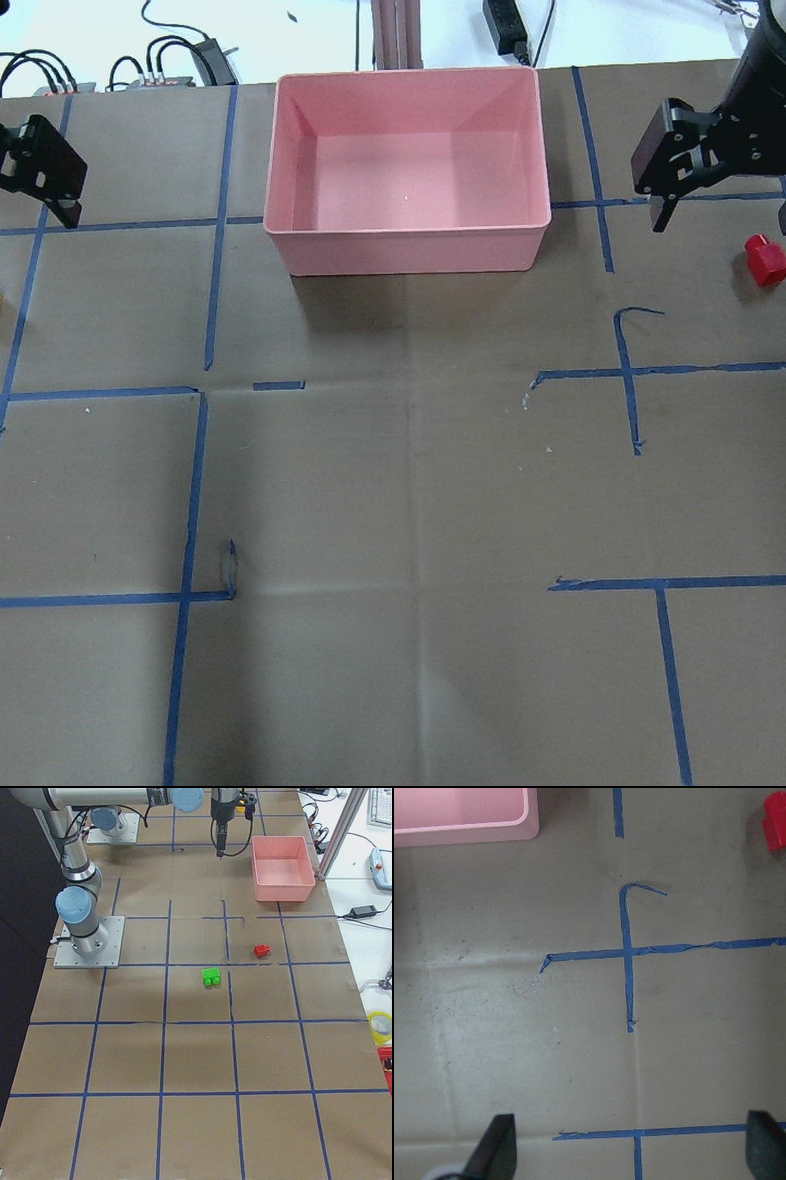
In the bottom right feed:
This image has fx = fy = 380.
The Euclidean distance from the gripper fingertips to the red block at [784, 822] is 15.1 inches.
